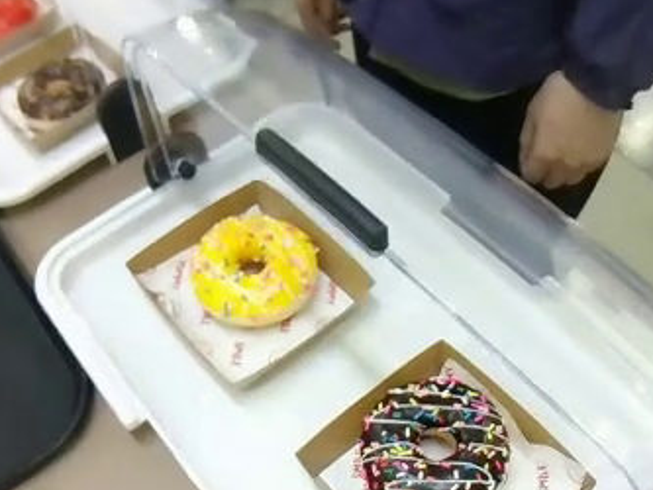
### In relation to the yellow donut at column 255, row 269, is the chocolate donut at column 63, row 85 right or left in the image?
Left.

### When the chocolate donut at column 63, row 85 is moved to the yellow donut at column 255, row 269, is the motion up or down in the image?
Down.

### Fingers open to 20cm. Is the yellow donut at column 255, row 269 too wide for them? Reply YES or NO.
NO.

